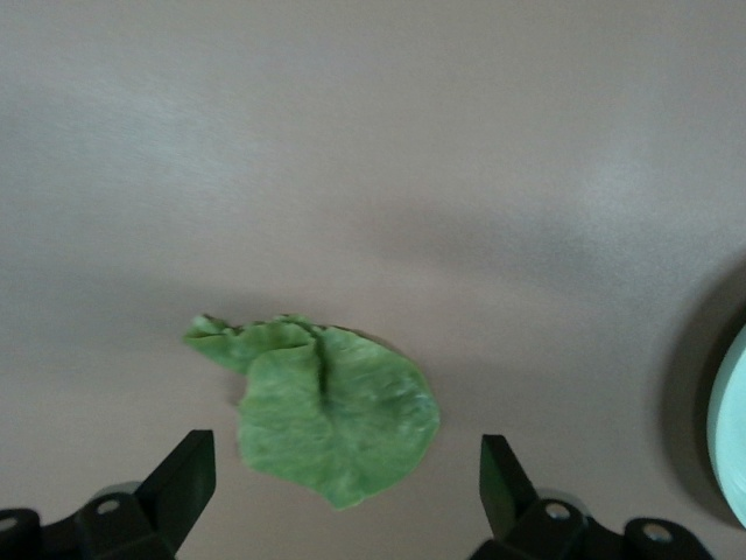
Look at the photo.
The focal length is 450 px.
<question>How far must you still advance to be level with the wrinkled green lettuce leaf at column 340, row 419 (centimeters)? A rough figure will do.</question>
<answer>Close to 9 cm.</answer>
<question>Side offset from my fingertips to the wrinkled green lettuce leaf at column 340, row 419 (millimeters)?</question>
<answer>10 mm to the left to line up with the wrinkled green lettuce leaf at column 340, row 419.</answer>
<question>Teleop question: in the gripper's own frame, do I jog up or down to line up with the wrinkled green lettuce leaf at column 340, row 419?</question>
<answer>In the end effector's frame, the vertical direction toward the wrinkled green lettuce leaf at column 340, row 419 is down.</answer>
